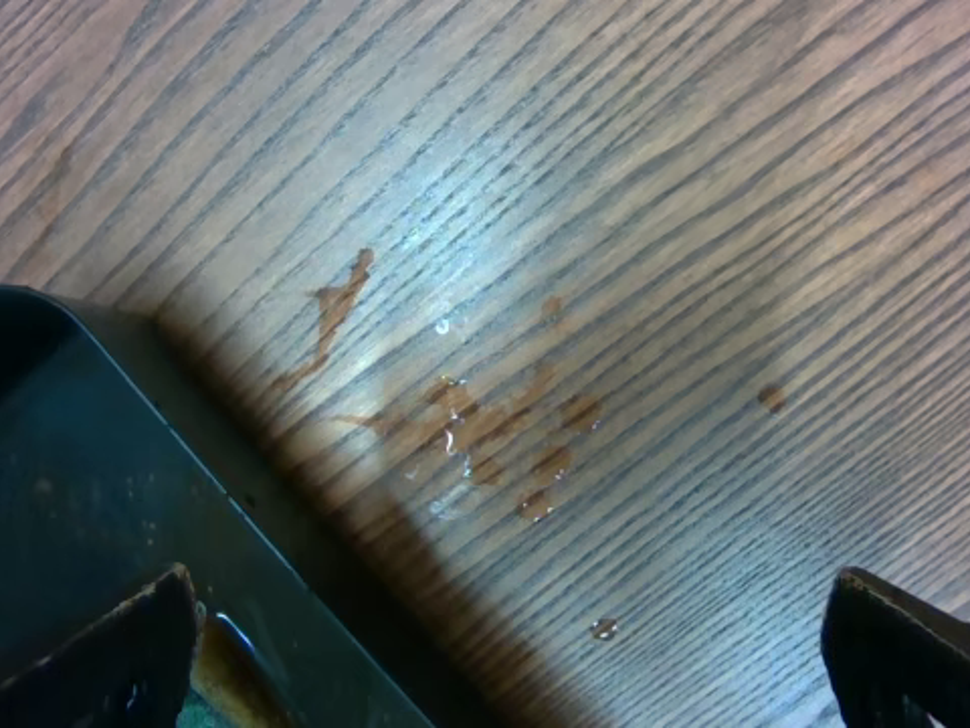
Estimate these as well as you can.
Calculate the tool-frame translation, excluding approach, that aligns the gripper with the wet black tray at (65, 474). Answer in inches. Left 5.3 inches, then down 1.6 inches.
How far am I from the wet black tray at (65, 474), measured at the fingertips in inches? 6.6 inches.
